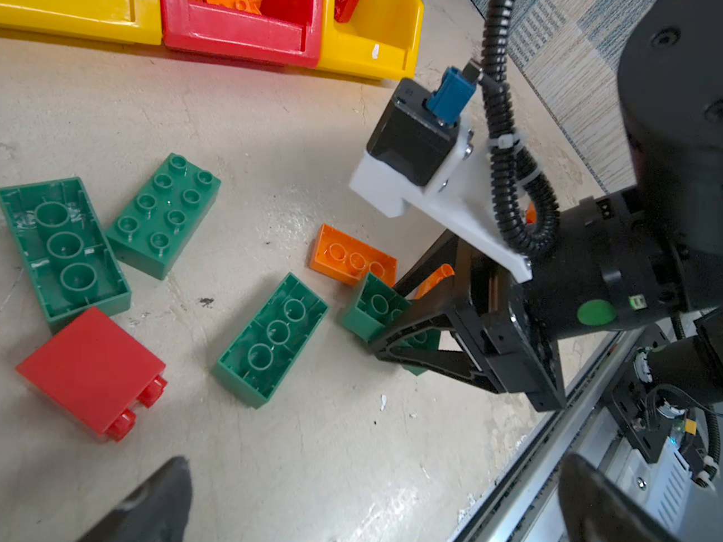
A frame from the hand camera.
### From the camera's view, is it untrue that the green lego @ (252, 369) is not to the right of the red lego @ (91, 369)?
yes

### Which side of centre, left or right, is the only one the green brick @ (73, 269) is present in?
left

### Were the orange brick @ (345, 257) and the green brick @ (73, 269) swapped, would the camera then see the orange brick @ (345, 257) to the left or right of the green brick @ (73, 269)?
left

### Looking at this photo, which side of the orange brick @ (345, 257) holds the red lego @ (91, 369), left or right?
left

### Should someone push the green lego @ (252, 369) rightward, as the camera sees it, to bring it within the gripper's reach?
yes

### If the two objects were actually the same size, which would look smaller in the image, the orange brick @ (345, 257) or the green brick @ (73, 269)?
the orange brick

